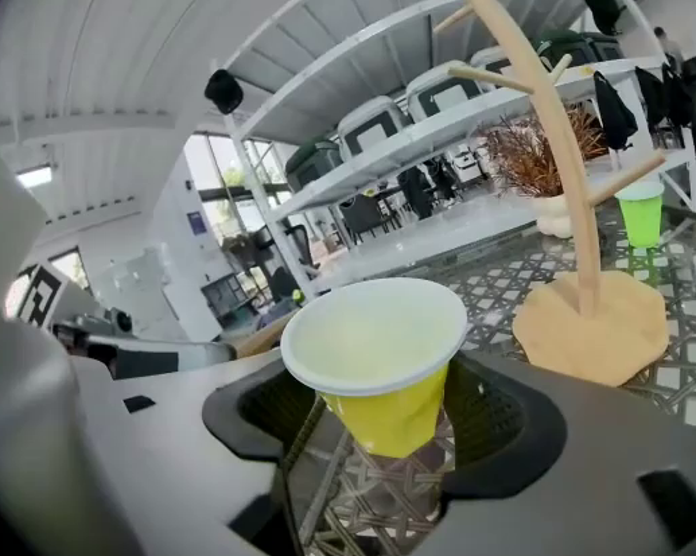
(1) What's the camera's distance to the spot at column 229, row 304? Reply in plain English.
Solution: The camera is 373cm from the spot at column 229, row 304.
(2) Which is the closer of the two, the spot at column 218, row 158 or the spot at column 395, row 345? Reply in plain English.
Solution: The spot at column 395, row 345.
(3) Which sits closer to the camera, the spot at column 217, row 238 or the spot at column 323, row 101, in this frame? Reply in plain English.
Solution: The spot at column 323, row 101 is the nearer one.
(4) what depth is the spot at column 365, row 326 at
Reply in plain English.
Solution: 9cm or so.
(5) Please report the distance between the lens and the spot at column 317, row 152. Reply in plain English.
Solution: 82cm, roughly.
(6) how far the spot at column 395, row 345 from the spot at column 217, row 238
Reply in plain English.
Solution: Around 491cm, point to point.
